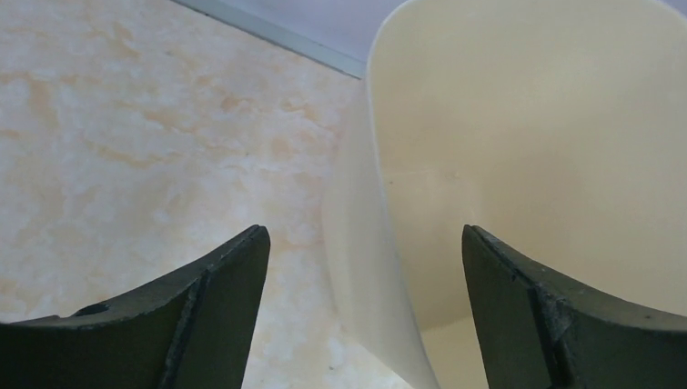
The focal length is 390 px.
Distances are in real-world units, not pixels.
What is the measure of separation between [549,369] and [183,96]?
424 millimetres

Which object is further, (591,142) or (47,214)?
(47,214)

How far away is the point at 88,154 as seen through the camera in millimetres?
388

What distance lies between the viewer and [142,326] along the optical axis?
2.69 inches

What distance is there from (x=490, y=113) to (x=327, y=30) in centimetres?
23.0

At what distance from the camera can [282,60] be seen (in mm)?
451

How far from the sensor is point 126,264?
37.0 centimetres

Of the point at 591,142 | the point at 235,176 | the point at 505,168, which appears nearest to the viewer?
the point at 591,142

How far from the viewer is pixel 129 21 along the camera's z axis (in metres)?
0.431

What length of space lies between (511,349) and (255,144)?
36.2cm

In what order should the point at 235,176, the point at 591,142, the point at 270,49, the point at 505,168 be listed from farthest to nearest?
the point at 270,49, the point at 235,176, the point at 505,168, the point at 591,142

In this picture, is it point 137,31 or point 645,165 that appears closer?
point 645,165

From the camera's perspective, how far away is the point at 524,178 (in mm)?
349

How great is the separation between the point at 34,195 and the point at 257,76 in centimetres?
23.9

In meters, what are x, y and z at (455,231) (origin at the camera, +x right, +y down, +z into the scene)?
(0.125, 0.041, 0.431)

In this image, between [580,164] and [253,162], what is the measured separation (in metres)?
0.303

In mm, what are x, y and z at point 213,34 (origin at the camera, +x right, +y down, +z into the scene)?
(-146, -181, 445)

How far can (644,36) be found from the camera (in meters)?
0.218

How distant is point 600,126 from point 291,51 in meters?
0.329

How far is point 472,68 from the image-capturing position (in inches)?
10.08

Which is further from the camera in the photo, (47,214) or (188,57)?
(188,57)

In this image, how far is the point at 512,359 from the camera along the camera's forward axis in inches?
3.83

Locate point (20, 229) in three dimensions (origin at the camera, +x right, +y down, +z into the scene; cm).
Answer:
(-28.6, 3.1, 36.3)
